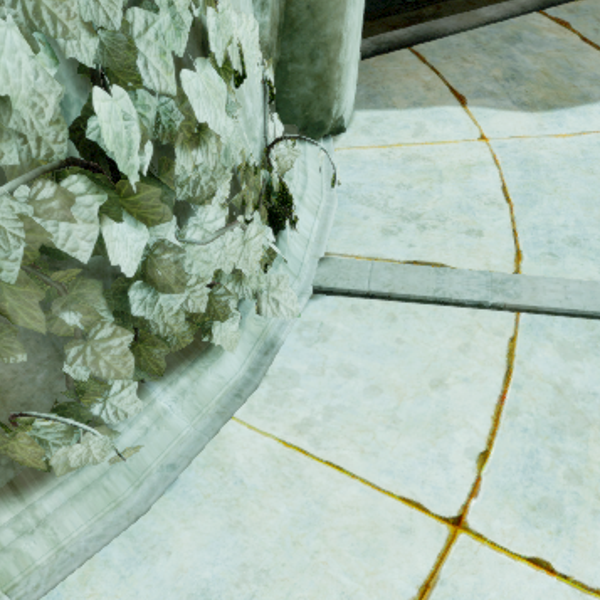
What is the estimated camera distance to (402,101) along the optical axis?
13.0 ft

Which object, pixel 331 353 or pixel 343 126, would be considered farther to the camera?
pixel 343 126

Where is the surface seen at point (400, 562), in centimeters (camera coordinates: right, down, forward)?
(35, 90, 170)

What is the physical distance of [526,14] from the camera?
4973mm

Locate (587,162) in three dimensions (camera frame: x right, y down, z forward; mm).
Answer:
(1810, -847, 3339)

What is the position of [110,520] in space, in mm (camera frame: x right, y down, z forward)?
(-654, 778, 1884)

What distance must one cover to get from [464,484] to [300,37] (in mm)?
2329

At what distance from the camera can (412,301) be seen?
258 cm

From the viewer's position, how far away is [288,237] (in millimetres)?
2754

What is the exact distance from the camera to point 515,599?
157 cm

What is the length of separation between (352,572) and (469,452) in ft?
2.15

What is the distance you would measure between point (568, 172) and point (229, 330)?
2.36 metres

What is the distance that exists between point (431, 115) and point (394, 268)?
63.4 inches

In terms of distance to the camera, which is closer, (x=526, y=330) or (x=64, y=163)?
(x=64, y=163)

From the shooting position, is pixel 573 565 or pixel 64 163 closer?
pixel 64 163

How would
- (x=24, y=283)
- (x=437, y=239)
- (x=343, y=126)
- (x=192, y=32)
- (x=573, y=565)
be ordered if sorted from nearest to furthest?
(x=24, y=283) → (x=573, y=565) → (x=192, y=32) → (x=437, y=239) → (x=343, y=126)

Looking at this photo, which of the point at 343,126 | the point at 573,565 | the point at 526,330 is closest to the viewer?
the point at 573,565

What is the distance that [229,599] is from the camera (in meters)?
1.68

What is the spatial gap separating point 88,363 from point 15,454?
0.34 m

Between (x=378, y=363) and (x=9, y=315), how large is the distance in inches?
54.5

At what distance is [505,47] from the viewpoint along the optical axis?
4517 mm

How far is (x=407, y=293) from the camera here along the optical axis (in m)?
2.58

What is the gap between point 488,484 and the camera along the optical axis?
187cm
